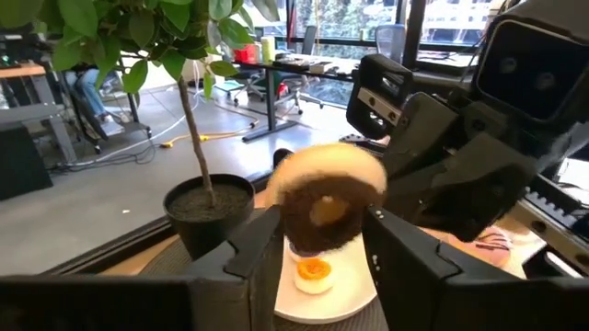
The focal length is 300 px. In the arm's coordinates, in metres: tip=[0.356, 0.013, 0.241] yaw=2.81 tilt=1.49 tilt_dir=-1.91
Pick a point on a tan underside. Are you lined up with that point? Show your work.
Tan underside: pixel (327, 207)
Spot straight below the gripper: (324, 220)
Gap right in the image ≈ 0.001 m
Gap up in the image ≈ 0.004 m
Image right, in the arm's axes = (cos(yaw), sin(yaw)) = (cos(2.81), sin(2.81)) = (-0.946, 0.326)
Image up, in the arm's axes = (-sin(yaw), cos(yaw)) = (-0.326, -0.946)
Move = gap right · image right + gap up · image up = 0.001 · (-0.946, 0.326) + 0.004 · (-0.326, -0.946) = (-0.002, -0.003) m
New position = tip + move = (0.356, 0.013) + (-0.002, -0.003) = (0.354, 0.010) m
Distance to move = √((-0.002)² + (-0.003)²) = 0.004 m
Lined up (within 0.02 m)? 0.004 < 0.02, so yes
